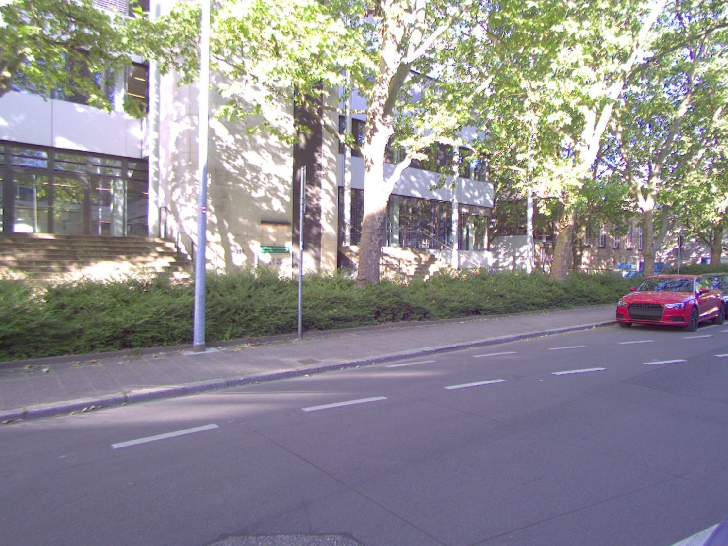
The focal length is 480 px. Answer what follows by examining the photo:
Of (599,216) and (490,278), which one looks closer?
(490,278)

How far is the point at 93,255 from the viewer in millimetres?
13806

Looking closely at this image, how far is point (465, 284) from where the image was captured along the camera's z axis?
14272 millimetres

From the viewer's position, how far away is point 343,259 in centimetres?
2107

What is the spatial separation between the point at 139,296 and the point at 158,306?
1.82 feet

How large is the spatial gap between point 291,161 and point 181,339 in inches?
453

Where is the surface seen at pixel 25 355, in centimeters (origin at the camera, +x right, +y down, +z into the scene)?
(-472, 111, 677)

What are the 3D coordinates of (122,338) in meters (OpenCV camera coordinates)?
(-3.79, 0.98, 7.60)

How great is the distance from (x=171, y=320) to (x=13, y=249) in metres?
7.81

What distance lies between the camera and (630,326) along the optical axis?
12673mm

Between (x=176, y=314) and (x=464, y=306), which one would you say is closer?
(x=176, y=314)

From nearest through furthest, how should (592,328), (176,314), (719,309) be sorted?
(176,314)
(592,328)
(719,309)

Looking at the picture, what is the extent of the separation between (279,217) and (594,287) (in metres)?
11.8

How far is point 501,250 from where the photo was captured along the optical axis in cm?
4465

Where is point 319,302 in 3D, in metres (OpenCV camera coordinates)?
(-0.95, 0.61, 10.27)

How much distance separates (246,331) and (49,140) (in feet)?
45.5

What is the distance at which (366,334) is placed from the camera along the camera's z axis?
9.91m

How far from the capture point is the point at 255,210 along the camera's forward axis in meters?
17.5

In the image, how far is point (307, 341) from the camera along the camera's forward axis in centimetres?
892

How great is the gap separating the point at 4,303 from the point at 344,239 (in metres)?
15.0

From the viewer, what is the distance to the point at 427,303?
41.0 ft

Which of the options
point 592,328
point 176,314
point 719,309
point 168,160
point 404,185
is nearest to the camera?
point 176,314

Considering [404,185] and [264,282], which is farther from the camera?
[404,185]
